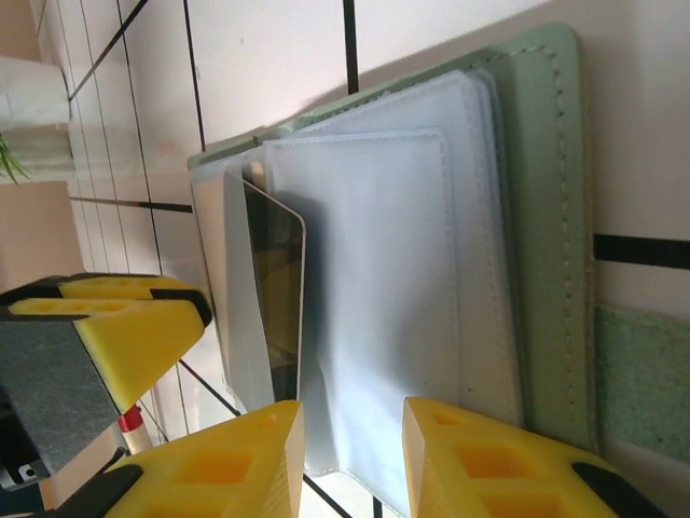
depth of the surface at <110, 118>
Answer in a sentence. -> In this image, the depth of the surface at <110, 118> is roughly 30.2 centimeters.
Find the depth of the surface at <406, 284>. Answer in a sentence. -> Relative to the camera, the surface at <406, 284> sits at a depth of 9.2 centimeters.
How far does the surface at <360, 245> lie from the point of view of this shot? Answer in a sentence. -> Seen from the camera, the surface at <360, 245> lies at a depth of 10.1 centimeters.
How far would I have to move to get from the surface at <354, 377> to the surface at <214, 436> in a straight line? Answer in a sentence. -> Taking depth into account, the surface at <354, 377> and the surface at <214, 436> are 4.8 centimeters apart.
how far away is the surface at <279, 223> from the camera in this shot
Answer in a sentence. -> The surface at <279, 223> is at a depth of 11.6 centimeters.
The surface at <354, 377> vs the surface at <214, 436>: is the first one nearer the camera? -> No
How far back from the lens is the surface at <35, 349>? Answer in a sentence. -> The camera sees the surface at <35, 349> at a depth of 13.7 centimeters.
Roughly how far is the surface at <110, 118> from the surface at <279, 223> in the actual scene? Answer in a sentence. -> The surface at <279, 223> lies at a distance from the surface at <110, 118> of about 25.7 centimeters.
